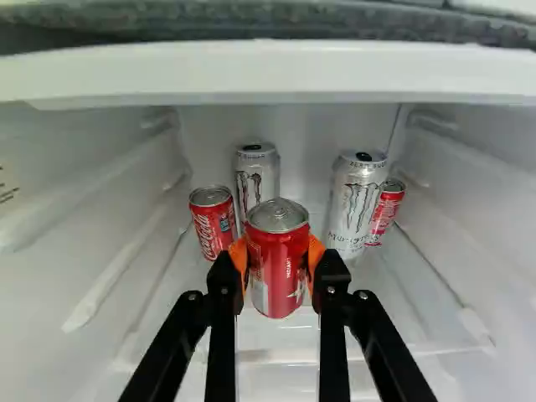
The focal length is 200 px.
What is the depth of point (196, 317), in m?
0.116
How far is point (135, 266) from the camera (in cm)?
22.7
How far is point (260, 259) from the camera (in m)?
0.163
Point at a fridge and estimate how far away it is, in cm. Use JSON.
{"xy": [109, 253], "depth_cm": 18.9}
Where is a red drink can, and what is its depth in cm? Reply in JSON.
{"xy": [394, 188], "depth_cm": 27.7}
